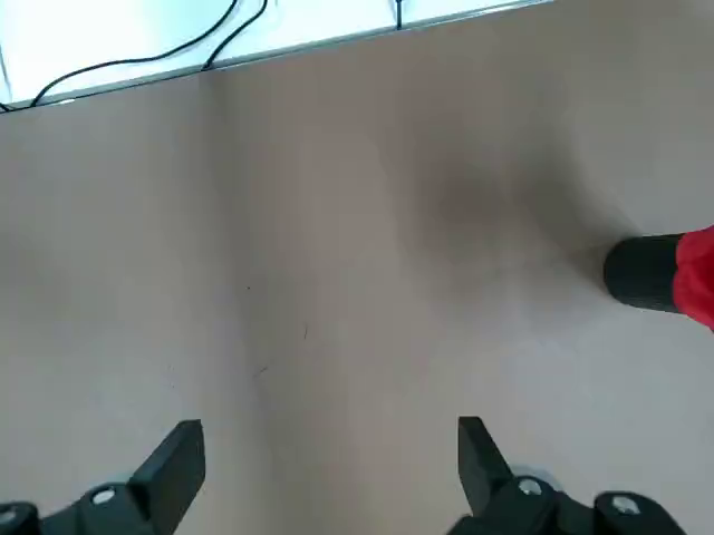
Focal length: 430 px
(1) Lining up with the cloth at <695, 250> — what's the left/right and up/down move for the gripper?
Solution: Right: 0.239 m and up: 0.051 m.
(2) Please report the distance between the lens and the cloth at <695, 250>.
Solution: Approximately 0.294 m.
